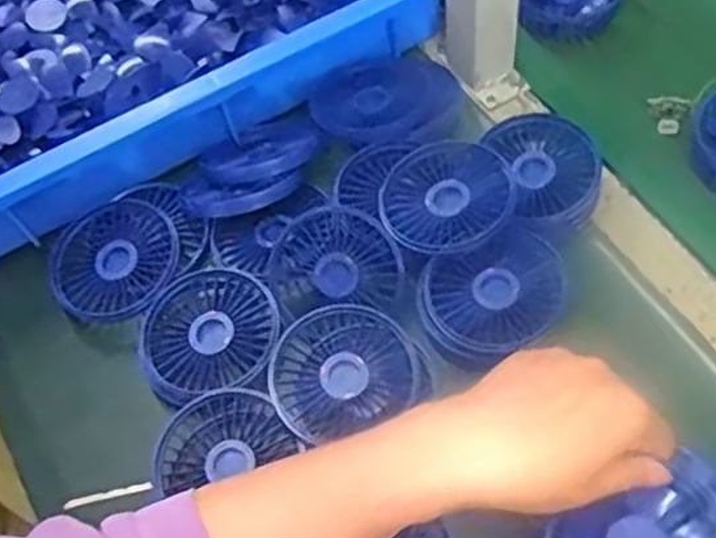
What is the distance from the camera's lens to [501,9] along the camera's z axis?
1.859 ft

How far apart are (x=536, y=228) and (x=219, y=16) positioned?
29.3 cm

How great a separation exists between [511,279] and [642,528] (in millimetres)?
165

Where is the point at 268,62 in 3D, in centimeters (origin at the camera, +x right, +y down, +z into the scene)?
(-6.0, -14.1, 56.7)

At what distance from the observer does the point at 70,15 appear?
66.3cm

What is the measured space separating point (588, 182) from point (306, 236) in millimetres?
188

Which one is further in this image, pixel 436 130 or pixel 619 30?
pixel 619 30

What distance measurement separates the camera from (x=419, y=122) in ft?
1.87

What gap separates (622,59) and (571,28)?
311 millimetres

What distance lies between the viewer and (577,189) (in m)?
0.53

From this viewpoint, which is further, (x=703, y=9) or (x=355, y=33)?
(x=703, y=9)

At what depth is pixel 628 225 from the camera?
1.764 feet

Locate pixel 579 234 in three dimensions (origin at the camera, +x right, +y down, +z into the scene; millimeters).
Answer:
(145, -22, 538)

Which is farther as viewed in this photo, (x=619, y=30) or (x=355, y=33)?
(x=619, y=30)

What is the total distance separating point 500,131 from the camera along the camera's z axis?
0.56 metres

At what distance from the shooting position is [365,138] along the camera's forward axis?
1.899 feet

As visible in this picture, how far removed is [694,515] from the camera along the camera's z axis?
16.56 inches

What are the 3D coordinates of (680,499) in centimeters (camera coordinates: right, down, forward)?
(16.7, 11.9, 42.6)

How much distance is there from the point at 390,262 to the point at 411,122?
0.342 feet

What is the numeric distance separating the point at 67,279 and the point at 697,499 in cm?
41.7

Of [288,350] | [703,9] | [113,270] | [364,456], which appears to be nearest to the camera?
[364,456]

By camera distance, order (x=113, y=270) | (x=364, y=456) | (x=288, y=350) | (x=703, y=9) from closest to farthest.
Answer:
(x=364, y=456) < (x=288, y=350) < (x=113, y=270) < (x=703, y=9)

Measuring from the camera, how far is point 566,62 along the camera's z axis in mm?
955
